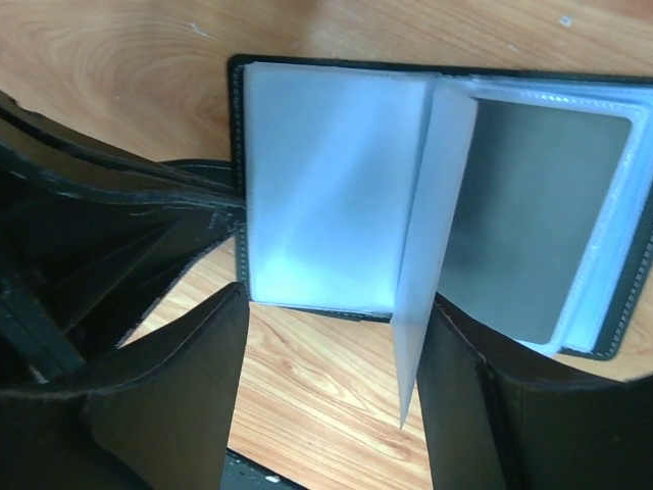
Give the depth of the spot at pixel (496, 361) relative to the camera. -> 8.0 centimeters
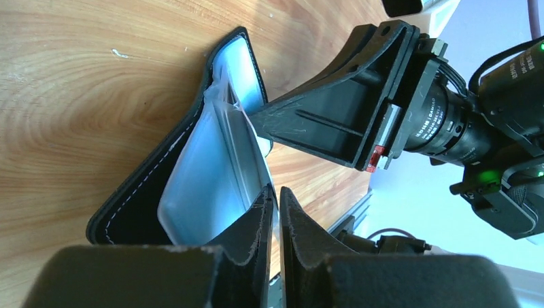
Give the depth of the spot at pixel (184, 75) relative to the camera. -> 15.9 centimeters
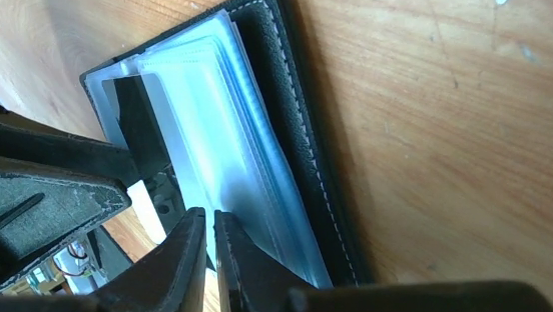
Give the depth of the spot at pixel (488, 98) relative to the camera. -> 7.6 centimeters
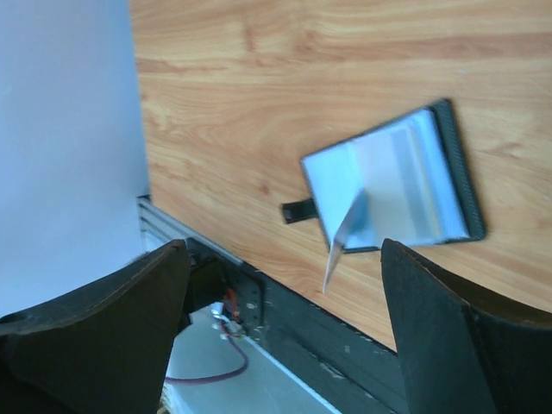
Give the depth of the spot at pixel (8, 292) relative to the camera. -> 65.1 centimeters
